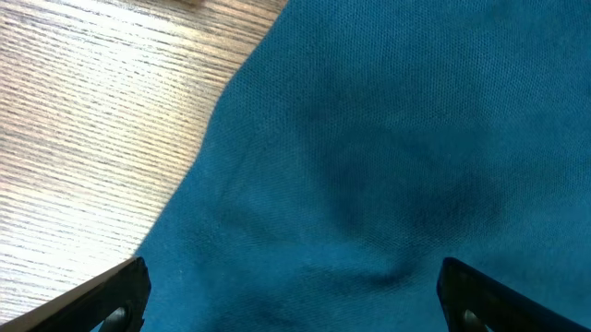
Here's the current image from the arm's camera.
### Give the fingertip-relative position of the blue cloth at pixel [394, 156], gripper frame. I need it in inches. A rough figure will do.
2 in to the right, 1 in up, 2 in forward

